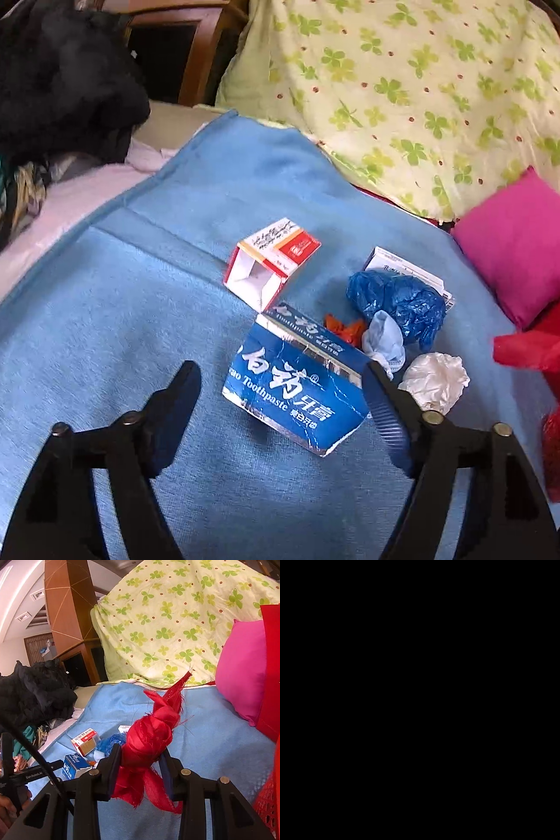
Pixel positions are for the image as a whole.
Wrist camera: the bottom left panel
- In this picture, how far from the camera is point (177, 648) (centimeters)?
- Its depth is about 83 cm.
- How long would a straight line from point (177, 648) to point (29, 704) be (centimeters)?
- roughly 97 cm
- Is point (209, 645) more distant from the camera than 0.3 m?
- Yep
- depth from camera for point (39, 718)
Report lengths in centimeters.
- Roughly 55 cm from the viewpoint.
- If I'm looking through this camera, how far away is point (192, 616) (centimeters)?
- Estimated at 72 cm.
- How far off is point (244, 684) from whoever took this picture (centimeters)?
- Estimated at 30 cm.
